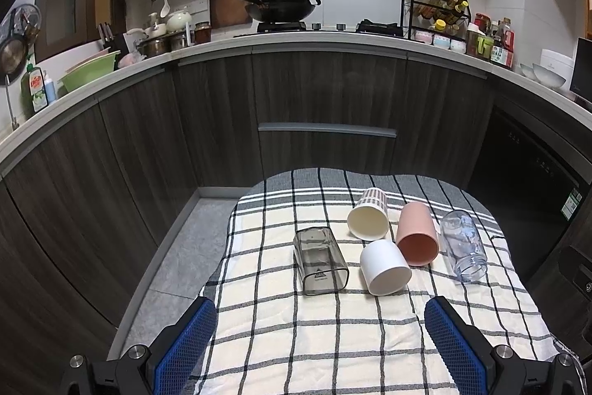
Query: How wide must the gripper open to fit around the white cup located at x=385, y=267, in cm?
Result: Approximately 6.5cm.
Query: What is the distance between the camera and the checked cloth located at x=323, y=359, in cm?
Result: Approximately 29.5cm.
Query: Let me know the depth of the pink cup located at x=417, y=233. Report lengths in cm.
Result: Approximately 37.1cm.
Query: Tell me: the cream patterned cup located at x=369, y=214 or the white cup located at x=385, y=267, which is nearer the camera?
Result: The white cup.
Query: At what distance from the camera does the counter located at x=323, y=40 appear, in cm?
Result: Approximately 72.2cm.
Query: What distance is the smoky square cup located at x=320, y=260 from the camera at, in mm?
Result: Approximately 350mm.
